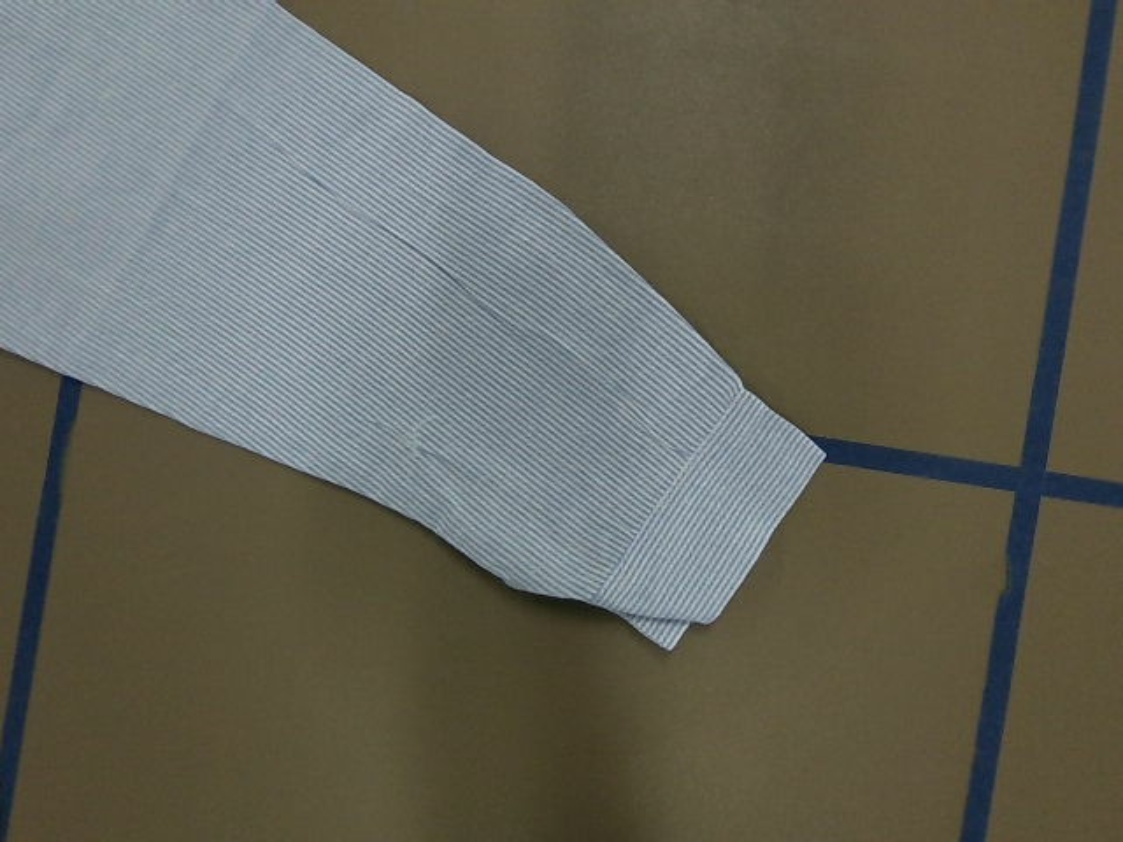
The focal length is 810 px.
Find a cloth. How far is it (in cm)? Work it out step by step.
Location: (255, 246)
Edges: (299, 468), (457, 132)
Span in the image = √((457 - 299)² + (468 - 132)²) = 371 px
True span ≈ 15.7 cm
Distance from the camera = focal length × true span / span in the image = 810 × 15.7 / 371 = 34.3 cm
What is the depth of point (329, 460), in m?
0.343
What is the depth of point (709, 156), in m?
0.336
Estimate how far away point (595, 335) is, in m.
0.337
